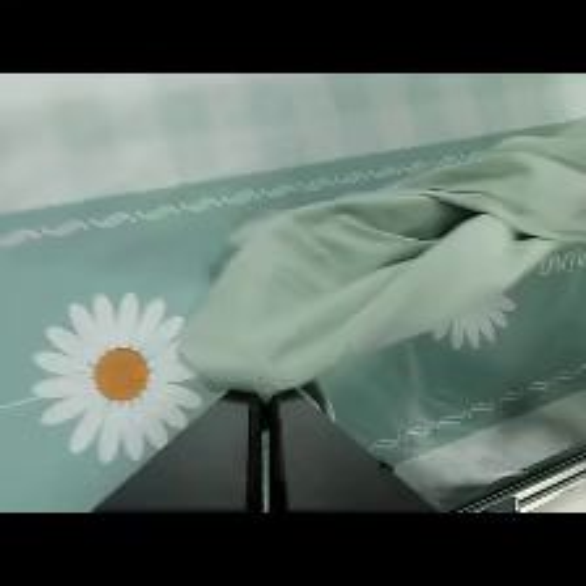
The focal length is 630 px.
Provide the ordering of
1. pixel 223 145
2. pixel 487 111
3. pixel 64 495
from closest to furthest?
pixel 64 495, pixel 223 145, pixel 487 111

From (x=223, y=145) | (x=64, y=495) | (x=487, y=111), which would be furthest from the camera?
(x=487, y=111)

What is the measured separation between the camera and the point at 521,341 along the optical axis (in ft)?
1.911

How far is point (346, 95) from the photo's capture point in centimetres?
55.4

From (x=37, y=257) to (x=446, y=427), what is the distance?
1.164 ft

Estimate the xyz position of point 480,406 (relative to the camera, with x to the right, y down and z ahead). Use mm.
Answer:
(182, 91, 553)

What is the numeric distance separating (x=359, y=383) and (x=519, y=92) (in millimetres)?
345

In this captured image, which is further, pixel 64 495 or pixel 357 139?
pixel 357 139

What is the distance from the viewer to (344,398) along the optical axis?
0.506 m

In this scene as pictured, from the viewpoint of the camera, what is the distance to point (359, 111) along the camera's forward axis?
55.6cm

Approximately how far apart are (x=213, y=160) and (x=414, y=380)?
24.7 centimetres

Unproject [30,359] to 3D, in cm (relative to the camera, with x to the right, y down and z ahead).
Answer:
(-16.4, 3.8, 42.5)

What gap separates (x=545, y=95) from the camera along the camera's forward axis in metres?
0.638

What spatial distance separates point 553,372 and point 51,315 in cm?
44.9

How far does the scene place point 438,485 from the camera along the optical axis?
525mm

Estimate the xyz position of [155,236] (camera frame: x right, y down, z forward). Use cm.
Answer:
(-8.8, -5.0, 47.1)

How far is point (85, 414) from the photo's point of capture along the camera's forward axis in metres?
0.432

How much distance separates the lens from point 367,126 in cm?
55.6

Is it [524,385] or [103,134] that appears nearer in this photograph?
[103,134]

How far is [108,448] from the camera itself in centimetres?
43.4

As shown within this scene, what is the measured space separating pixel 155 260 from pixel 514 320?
1.098ft

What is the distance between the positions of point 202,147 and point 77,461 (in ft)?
0.832

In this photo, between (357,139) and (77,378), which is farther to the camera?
(357,139)
